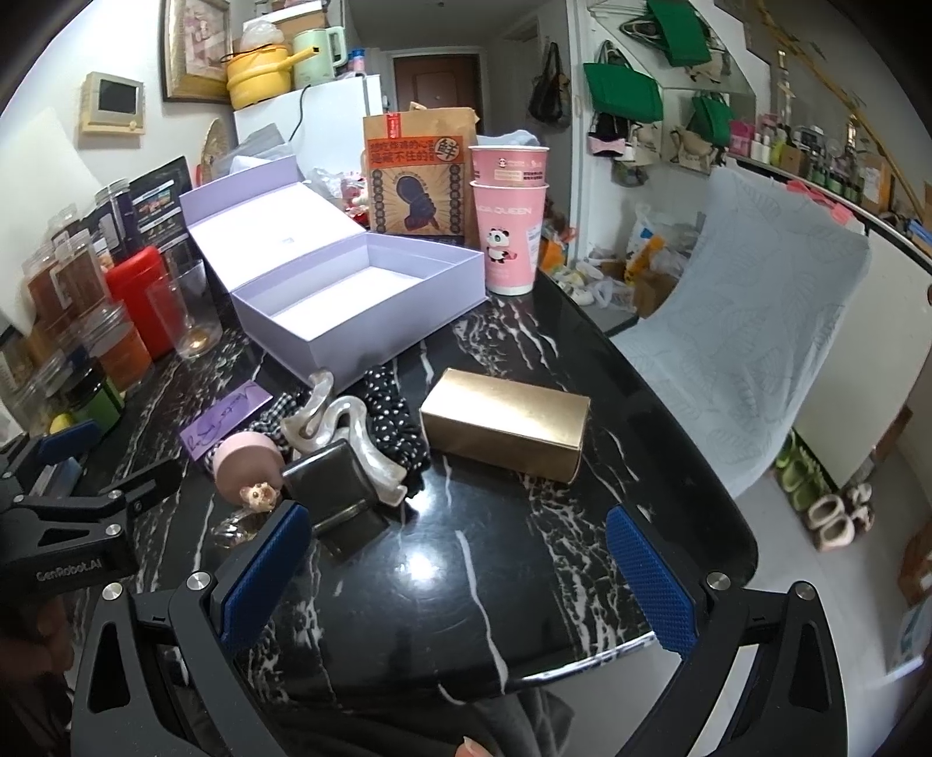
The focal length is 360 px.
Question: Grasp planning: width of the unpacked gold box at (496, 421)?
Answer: Close to 2.1 in.

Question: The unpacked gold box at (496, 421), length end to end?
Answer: 3.8 in end to end.

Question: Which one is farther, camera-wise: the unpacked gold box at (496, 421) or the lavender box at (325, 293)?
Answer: The lavender box is the farther one.

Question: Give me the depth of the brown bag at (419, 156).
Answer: Maybe 15.2 in.

